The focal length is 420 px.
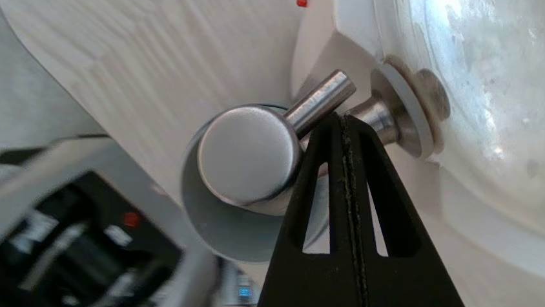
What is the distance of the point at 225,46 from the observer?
1.218ft

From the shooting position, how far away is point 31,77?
3.857 feet

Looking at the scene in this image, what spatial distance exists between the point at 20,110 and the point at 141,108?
99.8cm

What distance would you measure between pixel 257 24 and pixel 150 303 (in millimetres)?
803

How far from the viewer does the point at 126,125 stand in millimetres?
371

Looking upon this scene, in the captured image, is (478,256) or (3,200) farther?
(3,200)

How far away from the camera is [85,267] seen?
37.38 inches

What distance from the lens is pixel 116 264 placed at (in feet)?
3.105

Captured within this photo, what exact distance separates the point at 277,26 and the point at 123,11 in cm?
13.5

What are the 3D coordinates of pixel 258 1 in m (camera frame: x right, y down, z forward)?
(-0.012, -0.136, 0.373)

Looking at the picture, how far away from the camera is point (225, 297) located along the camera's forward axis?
1.075 meters

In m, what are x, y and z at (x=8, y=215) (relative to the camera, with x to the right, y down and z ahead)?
(-0.563, 0.132, 0.927)

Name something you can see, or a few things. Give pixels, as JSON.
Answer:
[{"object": "thin steel lever", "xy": [321, 102]}]

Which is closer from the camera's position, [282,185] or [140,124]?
[282,185]

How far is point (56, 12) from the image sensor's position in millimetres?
371

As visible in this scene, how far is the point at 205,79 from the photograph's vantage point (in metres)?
0.370

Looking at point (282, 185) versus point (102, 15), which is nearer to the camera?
point (282, 185)

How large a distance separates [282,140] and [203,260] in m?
0.852
